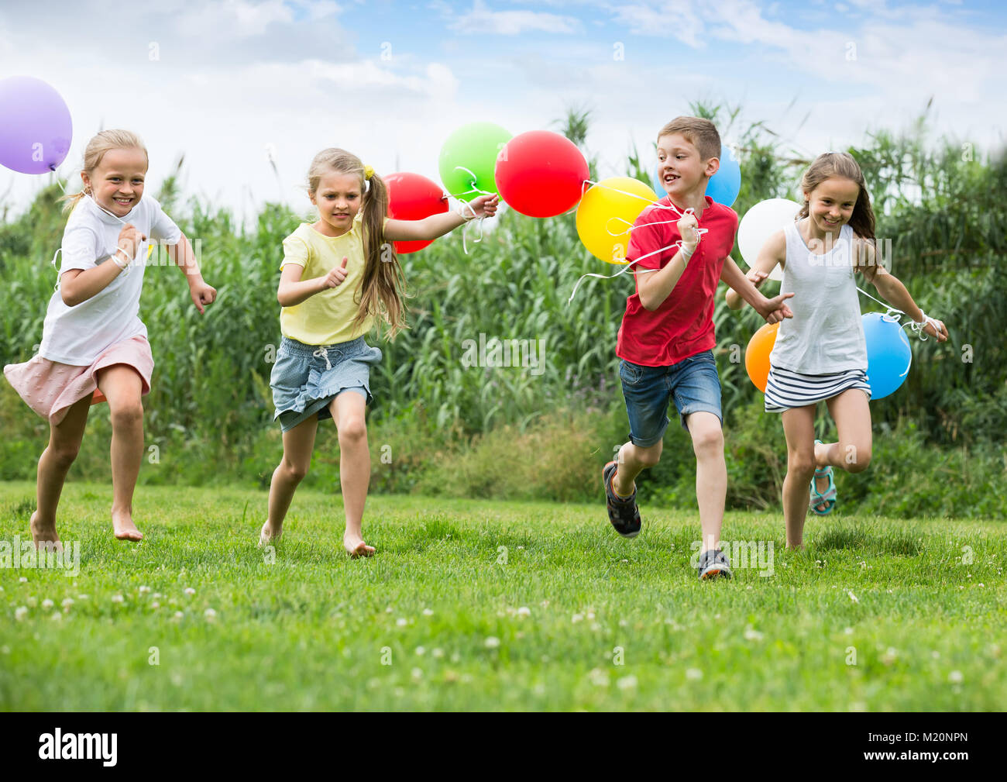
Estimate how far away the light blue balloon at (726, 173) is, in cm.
491.4
